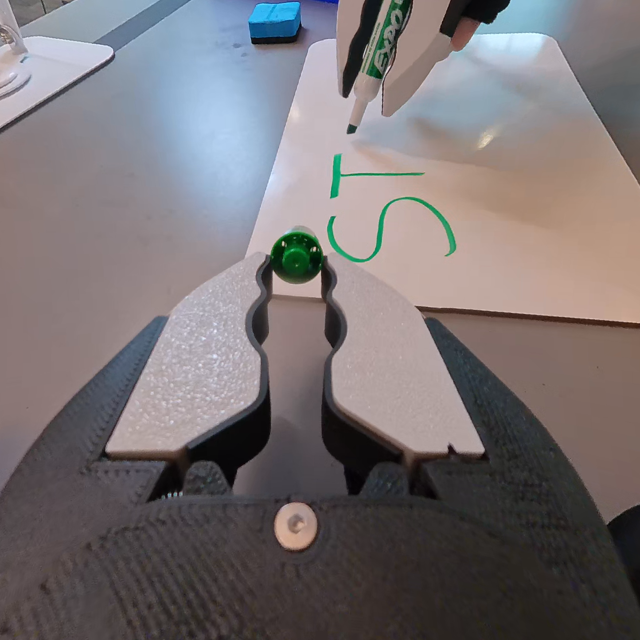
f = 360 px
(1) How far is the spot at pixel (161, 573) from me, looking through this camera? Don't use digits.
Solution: Forty-eight millimetres
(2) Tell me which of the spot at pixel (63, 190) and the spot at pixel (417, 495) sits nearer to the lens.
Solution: The spot at pixel (417, 495)
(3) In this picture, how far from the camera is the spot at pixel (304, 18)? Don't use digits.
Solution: Three hundred eighty-one millimetres
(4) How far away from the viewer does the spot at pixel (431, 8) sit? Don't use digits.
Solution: One hundred eighty-five millimetres
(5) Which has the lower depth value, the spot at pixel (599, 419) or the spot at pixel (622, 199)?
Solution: The spot at pixel (599, 419)
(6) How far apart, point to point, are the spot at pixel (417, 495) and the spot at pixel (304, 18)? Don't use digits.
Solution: Four hundred ninety-eight millimetres
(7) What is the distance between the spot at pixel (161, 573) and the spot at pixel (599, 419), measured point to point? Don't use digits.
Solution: One hundred seventy-five millimetres
